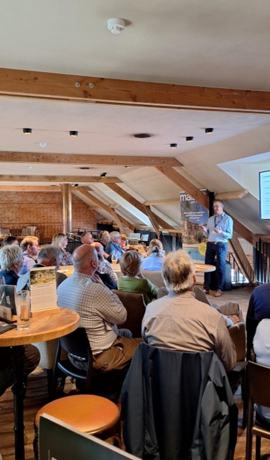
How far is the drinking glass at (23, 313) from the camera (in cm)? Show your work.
Edge pixels: (23, 290), (23, 330)
Physical size ≈ 21.7 cm
Size in the image = 330 - 290 = 40 px
Focal length ≈ 370 px
Depth = focal length × physical size / size in the image = 370 × 21.7 / 40 = 200.7 cm
